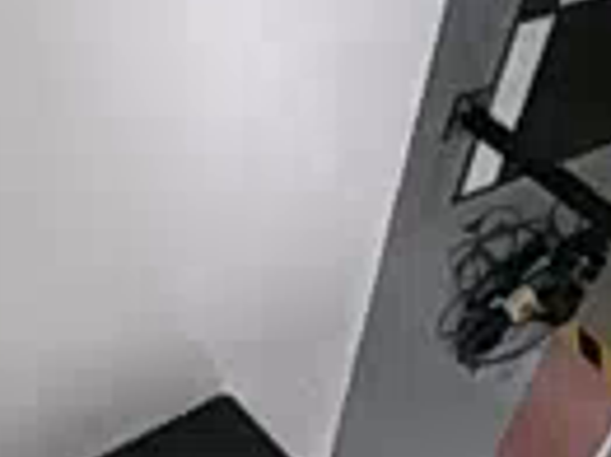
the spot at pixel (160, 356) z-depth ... 58 cm
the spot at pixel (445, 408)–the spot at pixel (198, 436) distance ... 239 cm
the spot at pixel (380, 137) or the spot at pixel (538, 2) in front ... the spot at pixel (380, 137)
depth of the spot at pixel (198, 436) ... 61 cm
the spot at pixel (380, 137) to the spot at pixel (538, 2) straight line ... 150 cm
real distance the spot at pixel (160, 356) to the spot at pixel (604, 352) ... 250 cm
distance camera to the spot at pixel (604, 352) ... 289 cm
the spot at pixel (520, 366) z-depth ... 308 cm
